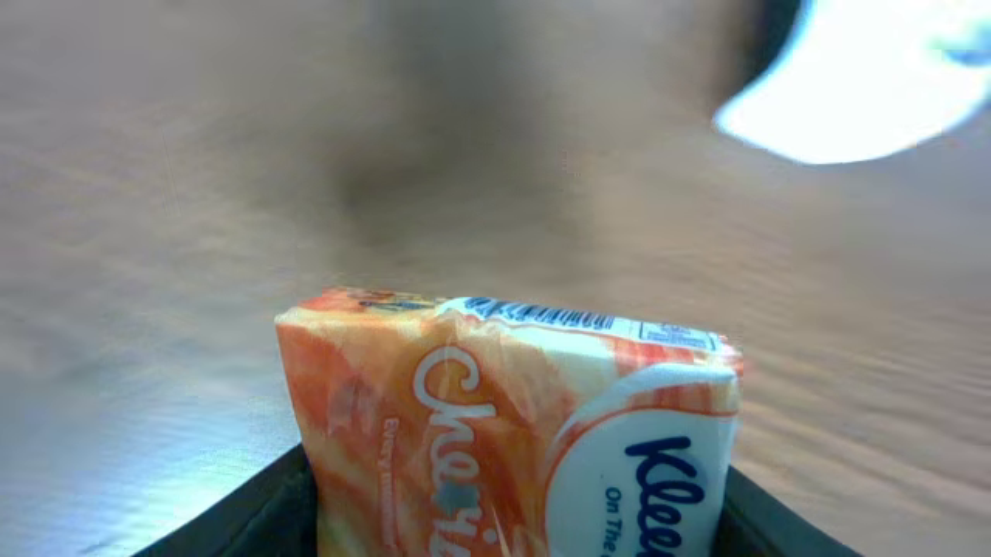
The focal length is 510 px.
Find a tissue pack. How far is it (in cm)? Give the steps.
Position in the image: (511, 418)
Edges: (298, 423), (734, 423)
Span in pixels = 734 − 298 = 436 px
True span ≈ 6.4 cm
Depth = focal length × true span ÷ span in pixels = 510 × 6.4 ÷ 436 = 7.5 cm
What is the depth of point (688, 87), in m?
0.330
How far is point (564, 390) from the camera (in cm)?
6.9
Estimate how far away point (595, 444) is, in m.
0.069
